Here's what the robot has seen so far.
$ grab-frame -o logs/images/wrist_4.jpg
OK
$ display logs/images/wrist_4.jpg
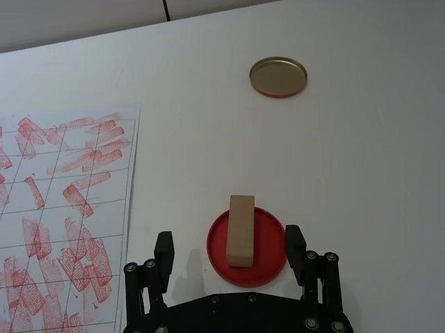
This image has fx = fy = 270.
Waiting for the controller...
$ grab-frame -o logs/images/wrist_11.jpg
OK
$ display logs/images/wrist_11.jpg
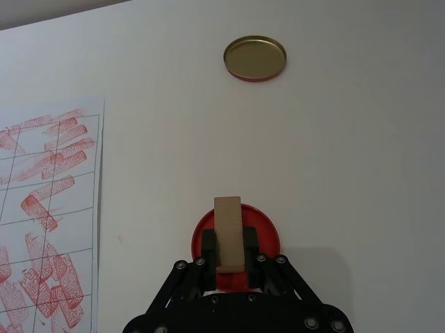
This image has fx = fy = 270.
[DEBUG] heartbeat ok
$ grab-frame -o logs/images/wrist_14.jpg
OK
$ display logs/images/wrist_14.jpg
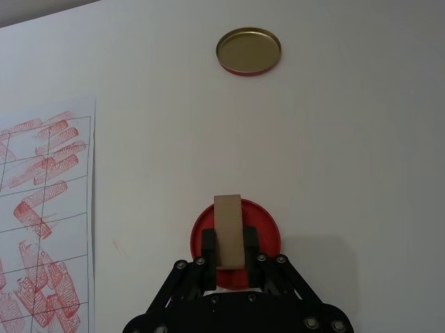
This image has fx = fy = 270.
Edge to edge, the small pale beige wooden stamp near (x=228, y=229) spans 0.6 in.
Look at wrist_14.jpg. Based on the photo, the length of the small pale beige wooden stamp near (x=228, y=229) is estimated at 1.7 in.
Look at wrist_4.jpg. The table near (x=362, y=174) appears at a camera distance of 9.8 in.
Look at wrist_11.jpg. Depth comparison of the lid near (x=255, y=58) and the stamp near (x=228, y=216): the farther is the lid.
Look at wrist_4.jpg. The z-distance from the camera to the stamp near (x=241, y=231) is 7.6 in.
